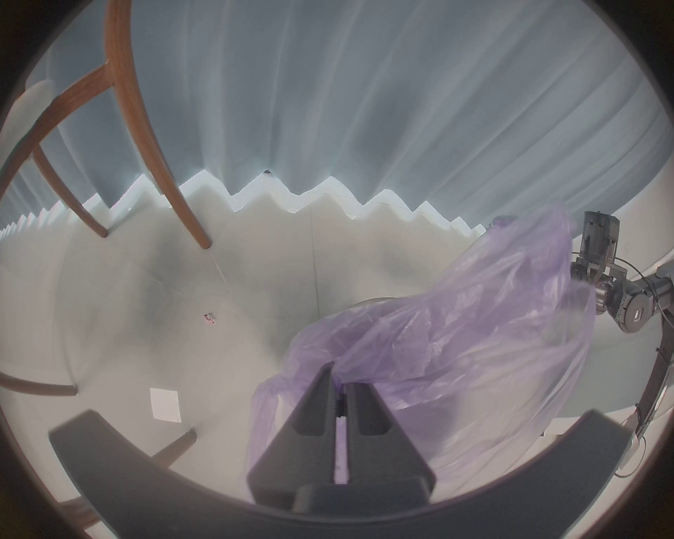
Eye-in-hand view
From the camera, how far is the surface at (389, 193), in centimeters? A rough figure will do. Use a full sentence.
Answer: The estimated depth of the surface at (389, 193) from the camera is 64 cm.
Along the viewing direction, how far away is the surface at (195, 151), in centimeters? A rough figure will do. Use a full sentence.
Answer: Relative to the camera, the surface at (195, 151) sits at a depth of 34 cm.
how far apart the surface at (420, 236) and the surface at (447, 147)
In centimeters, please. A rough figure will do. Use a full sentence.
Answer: The distance from the surface at (420, 236) to the surface at (447, 147) is 32 cm.
